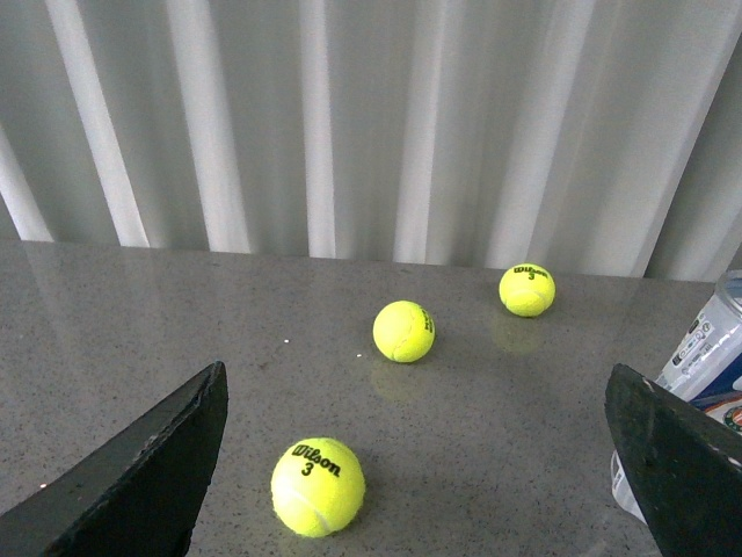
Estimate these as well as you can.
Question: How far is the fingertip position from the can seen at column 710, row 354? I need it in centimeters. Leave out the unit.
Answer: 27.1

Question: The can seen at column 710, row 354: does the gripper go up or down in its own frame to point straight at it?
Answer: down

